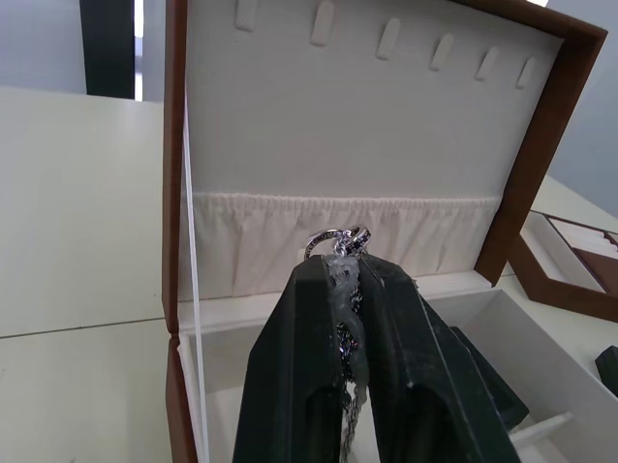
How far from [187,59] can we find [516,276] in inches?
15.12

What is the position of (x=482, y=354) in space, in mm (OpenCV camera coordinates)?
(123, 87, 271)

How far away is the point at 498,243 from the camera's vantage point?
0.27 meters

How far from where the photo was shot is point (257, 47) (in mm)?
157

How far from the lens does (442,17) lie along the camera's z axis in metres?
0.18

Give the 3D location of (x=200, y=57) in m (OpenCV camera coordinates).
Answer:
(-0.042, -0.068, 0.149)

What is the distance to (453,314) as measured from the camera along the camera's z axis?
0.866 feet

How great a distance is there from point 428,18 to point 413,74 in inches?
0.99

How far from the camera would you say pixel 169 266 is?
16.8 cm

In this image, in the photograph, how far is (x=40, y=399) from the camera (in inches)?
7.49

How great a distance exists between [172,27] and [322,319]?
11.3cm

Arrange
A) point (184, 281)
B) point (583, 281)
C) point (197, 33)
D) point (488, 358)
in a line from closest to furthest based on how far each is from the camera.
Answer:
point (197, 33), point (184, 281), point (488, 358), point (583, 281)

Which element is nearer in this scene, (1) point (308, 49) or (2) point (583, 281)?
(1) point (308, 49)

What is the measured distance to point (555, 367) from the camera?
0.765ft

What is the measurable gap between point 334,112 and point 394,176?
0.06 m

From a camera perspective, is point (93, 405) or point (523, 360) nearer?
point (93, 405)

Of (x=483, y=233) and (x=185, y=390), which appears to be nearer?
(x=185, y=390)

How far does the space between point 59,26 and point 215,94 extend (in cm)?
64.5

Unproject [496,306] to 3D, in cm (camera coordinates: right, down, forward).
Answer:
(13.1, 5.2, 26.8)

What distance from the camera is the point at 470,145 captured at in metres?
0.23

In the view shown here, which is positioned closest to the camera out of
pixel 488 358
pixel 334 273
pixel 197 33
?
pixel 334 273

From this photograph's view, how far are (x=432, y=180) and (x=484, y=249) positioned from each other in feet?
0.27

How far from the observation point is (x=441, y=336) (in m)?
0.07
